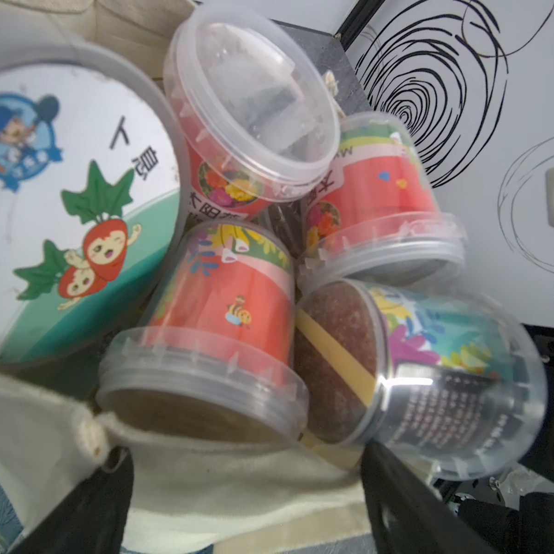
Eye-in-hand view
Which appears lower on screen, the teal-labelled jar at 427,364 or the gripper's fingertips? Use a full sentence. In the photo, the gripper's fingertips appear lower than the teal-labelled jar at 427,364.
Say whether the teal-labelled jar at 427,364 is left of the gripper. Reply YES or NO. NO.
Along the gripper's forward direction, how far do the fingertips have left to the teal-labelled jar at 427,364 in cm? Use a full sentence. The teal-labelled jar at 427,364 lies ahead of the gripper tips, along the gripper axis, by 1.0 centimetres.
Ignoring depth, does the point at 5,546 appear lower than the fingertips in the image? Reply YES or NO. YES.
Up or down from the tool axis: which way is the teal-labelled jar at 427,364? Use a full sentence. To aim directly at the teal-labelled jar at 427,364, the end effector must shift, in its own frame, up.
